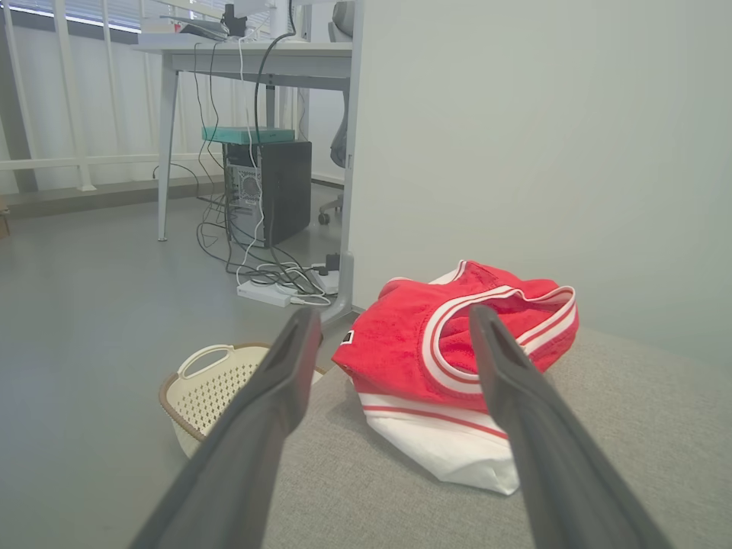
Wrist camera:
**Question:** distance the spot at pixel x=55, y=101 and the garment @ x=447, y=367
(Unit: inches) Digits only.
**Answer:** 84.8

**Question:** Which sits closer to the camera, the spot at pixel x=300, y=217 or the garment @ x=447, y=367, in this frame?
**Answer:** garment @ x=447, y=367

**Question:** How far is the spot at pixel x=481, y=219 from me, looking through this camera in inches? Digits only.
**Answer:** 32.1

**Question:** Work out whether the spot at pixel x=530, y=453 or the spot at pixel x=4, y=158 is the more distant one.
**Answer:** spot at pixel x=4, y=158

**Question:** depth from camera for the spot at pixel x=178, y=382
(Unit: inches) Digits only.
**Answer:** 27.5

